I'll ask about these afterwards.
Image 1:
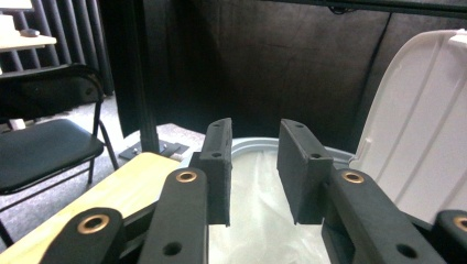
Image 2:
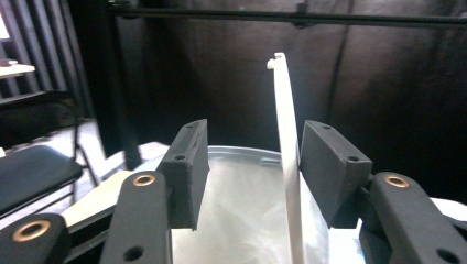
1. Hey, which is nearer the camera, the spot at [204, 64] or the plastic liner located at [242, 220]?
the plastic liner located at [242, 220]
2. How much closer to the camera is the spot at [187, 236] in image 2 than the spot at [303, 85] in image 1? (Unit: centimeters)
84.1 cm
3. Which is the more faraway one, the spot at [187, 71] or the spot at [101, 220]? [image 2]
the spot at [187, 71]
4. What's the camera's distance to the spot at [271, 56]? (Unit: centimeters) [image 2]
118.9 cm
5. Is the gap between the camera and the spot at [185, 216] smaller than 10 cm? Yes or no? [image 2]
yes
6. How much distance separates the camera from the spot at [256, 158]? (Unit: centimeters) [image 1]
26.7 cm
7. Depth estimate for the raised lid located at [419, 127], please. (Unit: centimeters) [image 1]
15.2 cm
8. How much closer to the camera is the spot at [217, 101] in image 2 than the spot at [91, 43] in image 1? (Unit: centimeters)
64.4 cm
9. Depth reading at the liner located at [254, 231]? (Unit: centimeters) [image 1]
31.3 cm
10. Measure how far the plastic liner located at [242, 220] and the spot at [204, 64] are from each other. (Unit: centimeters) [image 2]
110.9 cm
